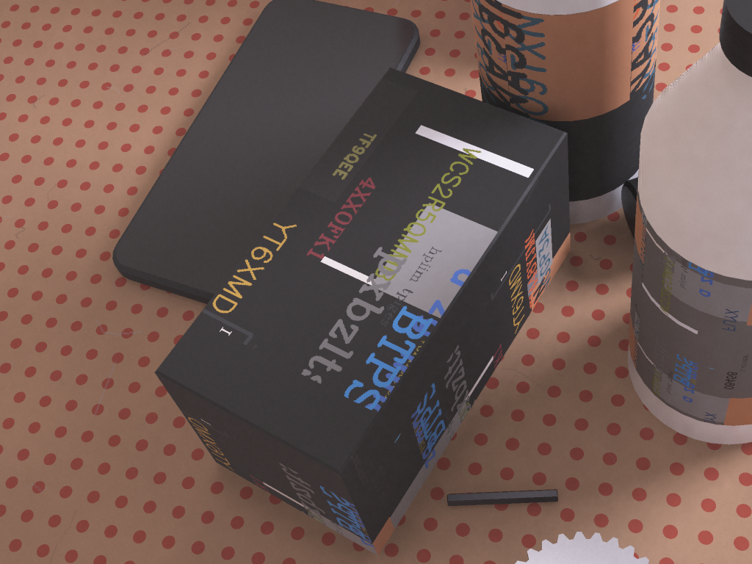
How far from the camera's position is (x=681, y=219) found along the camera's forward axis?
0.964 ft

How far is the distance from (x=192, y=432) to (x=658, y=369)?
0.169 metres

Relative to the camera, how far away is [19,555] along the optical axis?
404 mm

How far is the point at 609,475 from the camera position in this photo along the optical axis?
38.5 centimetres

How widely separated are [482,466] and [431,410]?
0.124 ft

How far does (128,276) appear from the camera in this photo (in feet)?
1.495

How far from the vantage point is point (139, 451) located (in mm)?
418

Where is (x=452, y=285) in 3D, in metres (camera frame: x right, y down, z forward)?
(0.023, 0.001, 0.351)

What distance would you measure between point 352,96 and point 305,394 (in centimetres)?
18.3

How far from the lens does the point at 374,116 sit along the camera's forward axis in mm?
392

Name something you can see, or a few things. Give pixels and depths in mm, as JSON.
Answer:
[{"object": "box", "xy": [377, 304], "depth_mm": 352}, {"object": "phone", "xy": [258, 139], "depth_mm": 478}]

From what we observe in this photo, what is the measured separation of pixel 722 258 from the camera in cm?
29.5

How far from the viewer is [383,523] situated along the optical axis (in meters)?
0.374

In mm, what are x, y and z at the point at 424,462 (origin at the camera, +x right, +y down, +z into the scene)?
(16, 61, 385)

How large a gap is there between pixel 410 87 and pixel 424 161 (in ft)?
0.108

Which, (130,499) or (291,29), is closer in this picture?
(130,499)

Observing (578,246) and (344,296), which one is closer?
(344,296)
